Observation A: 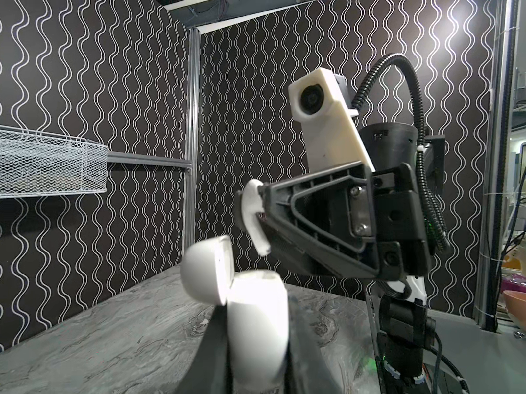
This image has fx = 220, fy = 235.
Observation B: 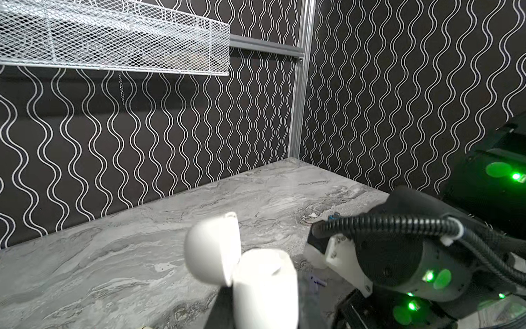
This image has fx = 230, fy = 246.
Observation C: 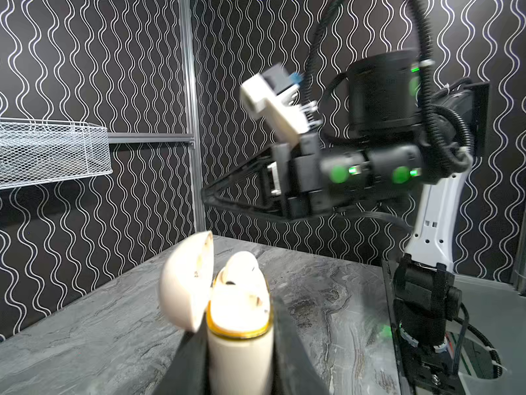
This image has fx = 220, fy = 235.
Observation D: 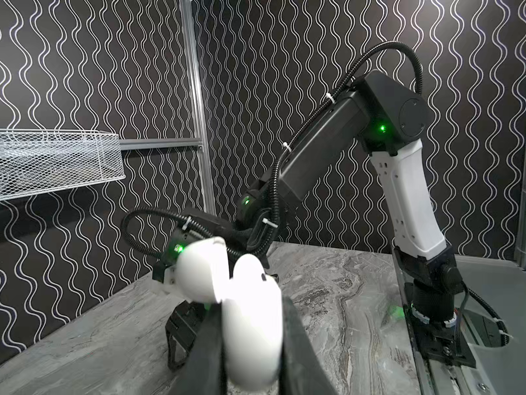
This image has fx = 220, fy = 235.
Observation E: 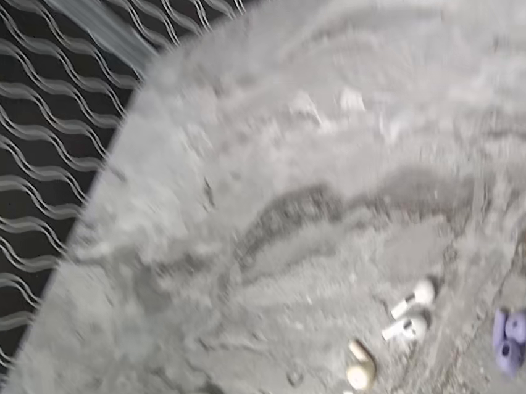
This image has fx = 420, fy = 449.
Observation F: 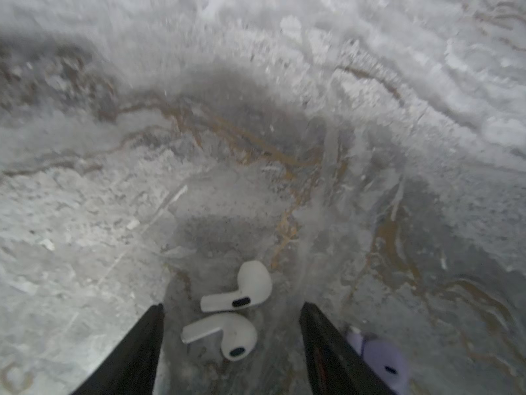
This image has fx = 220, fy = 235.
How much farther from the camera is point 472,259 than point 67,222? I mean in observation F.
2.7 centimetres
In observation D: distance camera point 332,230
81.6 centimetres
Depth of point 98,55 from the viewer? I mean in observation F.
10.6 centimetres
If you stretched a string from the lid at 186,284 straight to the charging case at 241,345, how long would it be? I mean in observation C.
2.3 centimetres
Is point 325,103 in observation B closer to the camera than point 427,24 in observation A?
No
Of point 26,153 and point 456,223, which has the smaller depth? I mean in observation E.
Point 456,223
